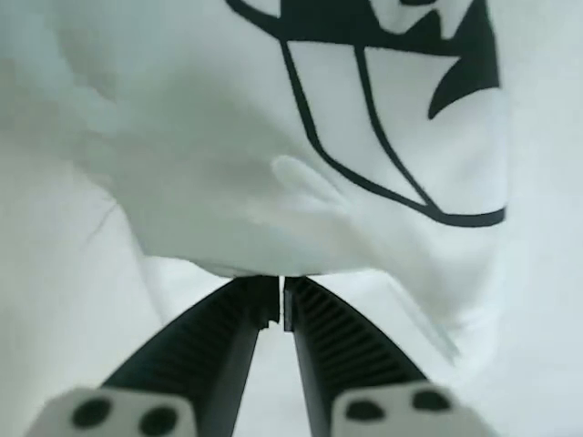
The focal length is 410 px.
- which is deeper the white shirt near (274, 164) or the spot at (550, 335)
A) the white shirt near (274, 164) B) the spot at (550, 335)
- B)
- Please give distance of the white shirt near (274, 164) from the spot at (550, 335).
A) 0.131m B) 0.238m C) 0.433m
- A)
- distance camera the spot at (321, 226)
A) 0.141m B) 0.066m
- A)
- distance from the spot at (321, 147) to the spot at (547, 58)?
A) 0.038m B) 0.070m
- B)
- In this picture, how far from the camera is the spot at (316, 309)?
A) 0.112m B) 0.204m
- A)
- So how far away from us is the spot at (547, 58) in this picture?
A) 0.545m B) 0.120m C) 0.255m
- B)
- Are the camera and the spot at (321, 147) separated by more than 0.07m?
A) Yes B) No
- A)
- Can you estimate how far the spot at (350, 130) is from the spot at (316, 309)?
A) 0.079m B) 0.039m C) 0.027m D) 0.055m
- D)
